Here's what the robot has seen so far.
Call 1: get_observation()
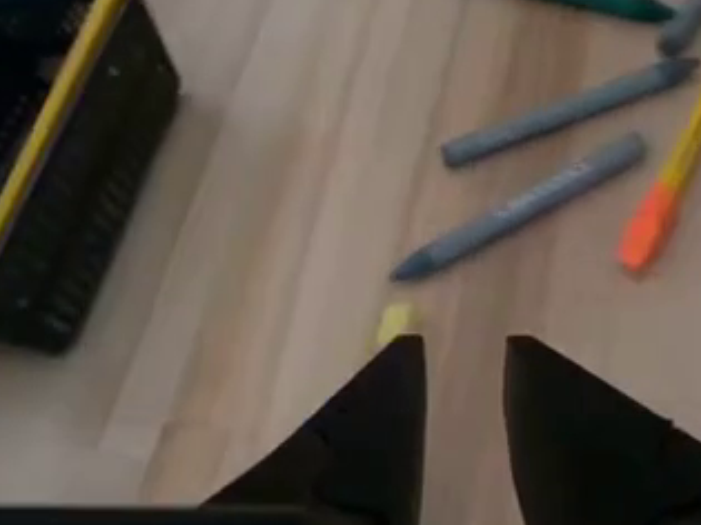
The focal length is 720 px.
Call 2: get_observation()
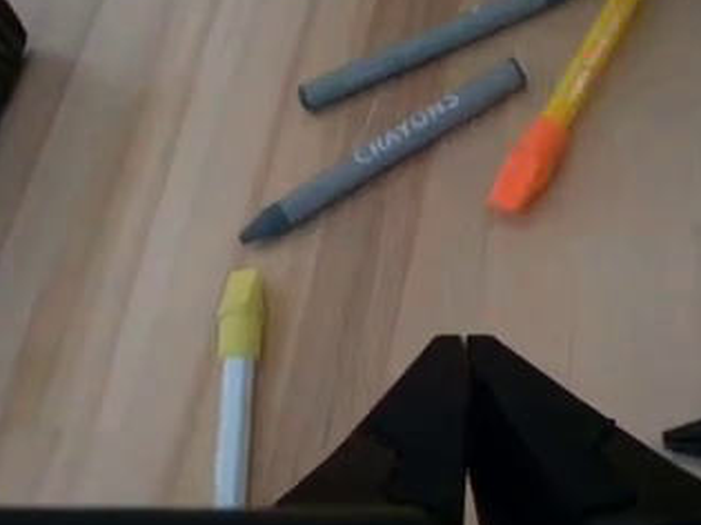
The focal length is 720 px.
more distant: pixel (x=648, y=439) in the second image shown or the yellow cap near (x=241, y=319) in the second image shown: yellow cap near (x=241, y=319) in the second image shown
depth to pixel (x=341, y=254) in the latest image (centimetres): 19
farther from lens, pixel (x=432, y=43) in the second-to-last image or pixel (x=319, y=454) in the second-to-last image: pixel (x=432, y=43) in the second-to-last image
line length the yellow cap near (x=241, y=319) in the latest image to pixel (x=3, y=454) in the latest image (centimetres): 8
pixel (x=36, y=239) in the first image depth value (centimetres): 24
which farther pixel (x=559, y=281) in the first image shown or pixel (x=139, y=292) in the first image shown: pixel (x=139, y=292) in the first image shown
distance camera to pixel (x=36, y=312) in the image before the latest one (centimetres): 25
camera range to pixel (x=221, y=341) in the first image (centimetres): 25
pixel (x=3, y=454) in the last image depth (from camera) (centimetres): 20
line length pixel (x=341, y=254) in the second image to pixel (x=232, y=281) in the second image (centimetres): 3
